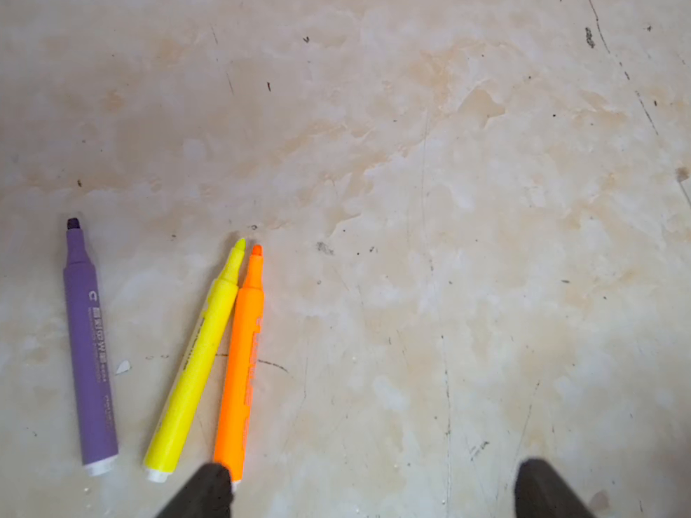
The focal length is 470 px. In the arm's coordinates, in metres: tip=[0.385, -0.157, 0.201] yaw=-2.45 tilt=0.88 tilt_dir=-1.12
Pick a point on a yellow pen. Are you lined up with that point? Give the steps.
Yellow pen: pixel (179, 413)
Spot straight below the gripper: (276, 446)
Gap right in the picture ≈ -0.051 m
Gap up in the picture ≈ 0.015 m
Picture right, in the arm's axes = (cos(yaw), sin(yaw)) = (cos(-2.45), sin(-2.45)) = (-0.770, -0.638)
Picture up, in the arm's axes = (-sin(yaw), cos(yaw)) = (0.638, -0.770)
Move = gap right * picture right + gap up * picture up = -0.051 * (-0.770, -0.638) + 0.015 * (0.638, -0.770) = (0.049, 0.021) m
Target = tip + move = (0.385, -0.157) + (0.049, 0.021) = (0.434, -0.136) m
Distance to move = sqrt(0.049^2 + 0.021^2) = 0.053 m
Lined up (within 0.02 m)? 0.053 >= 0.02, so no
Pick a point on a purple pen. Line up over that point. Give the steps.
Purple pen: pixel (80, 275)
Spot straight below the gripper: (276, 446)
Gap right in the picture ≈ -0.108 m
Gap up in the picture ≈ 0.078 m
Picture right, in the arm's axes = (cos(yaw), sin(yaw)) = (cos(-2.45), sin(-2.45)) = (-0.770, -0.638)
Picture up, in the arm's axes = (-sin(yaw), cos(yaw)) = (0.638, -0.770)
Move = gap right * picture right + gap up * picture up = -0.108 * (-0.770, -0.638) + 0.078 * (0.638, -0.770) = (0.133, 0.009) m
Target = tip + move = (0.385, -0.157) + (0.133, 0.009) = (0.518, -0.148) m
Distance to move = sqrt(0.133^2 + 0.009^2) = 0.133 m
Already lined up (within 0.02 m)? 0.133 >= 0.02, so no
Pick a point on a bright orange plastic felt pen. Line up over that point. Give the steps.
Bright orange plastic felt pen: pixel (235, 413)
Spot straight below the gripper: (276, 446)
Gap right in the picture ≈ -0.023 m
Gap up in the picture ≈ 0.016 m
Picture right, in the arm's axes = (cos(yaw), sin(yaw)) = (cos(-2.45), sin(-2.45)) = (-0.770, -0.638)
Picture up, in the arm's axes = (-sin(yaw), cos(yaw)) = (0.638, -0.770)
Move = gap right * picture right + gap up * picture up = -0.023 * (-0.770, -0.638) + 0.016 * (0.638, -0.770) = (0.028, 0.002) m
Target = tip + move = (0.385, -0.157) + (0.028, 0.002) = (0.413, -0.155) m
Distance to move = sqrt(0.028^2 + 0.002^2) = 0.028 m
Already lined up (within 0.02 m)? 0.028 >= 0.02, so no
